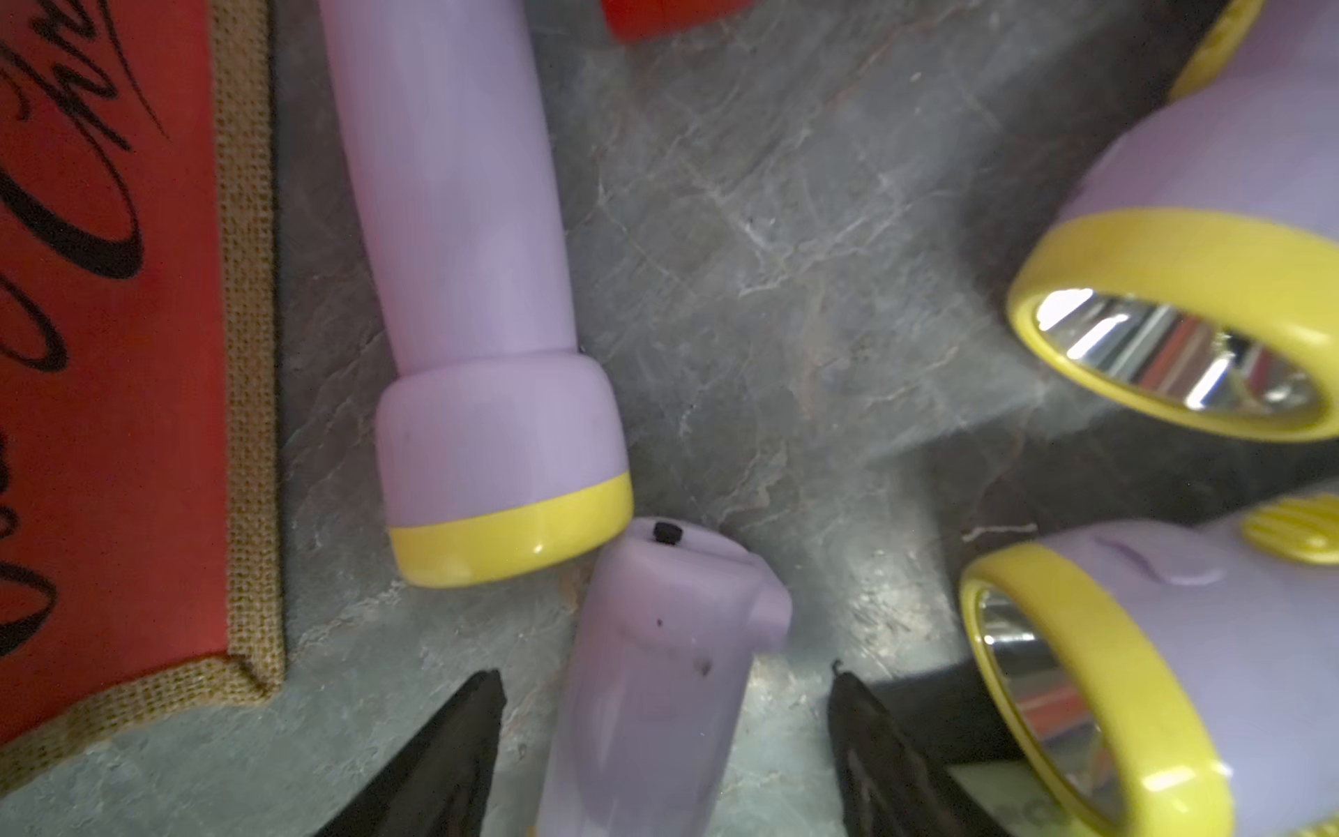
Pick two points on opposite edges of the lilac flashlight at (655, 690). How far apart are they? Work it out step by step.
Physical span ≈ 3.5 cm
Opposite edges: (569, 668), (739, 712)
Span in the image = √((739 − 569)² + (712 − 668)²) = 176 px
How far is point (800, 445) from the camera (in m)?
0.109
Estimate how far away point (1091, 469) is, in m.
0.101
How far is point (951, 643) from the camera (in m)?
0.109
